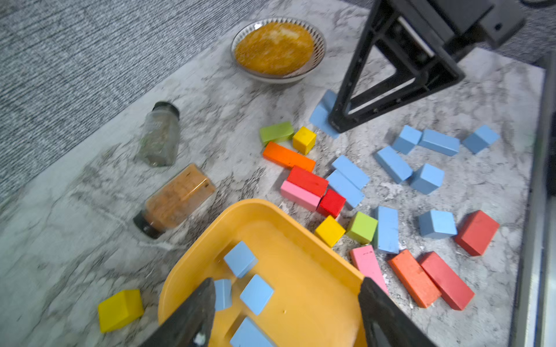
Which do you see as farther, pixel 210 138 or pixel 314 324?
pixel 210 138

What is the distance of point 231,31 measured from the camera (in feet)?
1.641

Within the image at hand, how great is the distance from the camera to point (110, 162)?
33.7 cm

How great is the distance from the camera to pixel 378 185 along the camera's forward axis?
317mm

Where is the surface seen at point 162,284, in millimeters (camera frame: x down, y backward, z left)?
(134, -258, 162)

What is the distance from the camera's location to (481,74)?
43.0cm

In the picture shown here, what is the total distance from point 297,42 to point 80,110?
43.2cm

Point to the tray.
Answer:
[313, 289]

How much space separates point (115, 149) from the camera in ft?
1.143

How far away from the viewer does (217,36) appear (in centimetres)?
49.5

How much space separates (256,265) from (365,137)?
0.276m

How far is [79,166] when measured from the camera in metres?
0.333

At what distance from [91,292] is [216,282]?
17.7 centimetres

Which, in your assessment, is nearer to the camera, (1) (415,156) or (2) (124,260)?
(2) (124,260)

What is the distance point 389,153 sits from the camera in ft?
1.073

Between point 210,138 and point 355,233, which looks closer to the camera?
point 355,233

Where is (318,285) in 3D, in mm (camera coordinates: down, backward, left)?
(132, -253, -45)

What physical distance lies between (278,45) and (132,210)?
365 mm
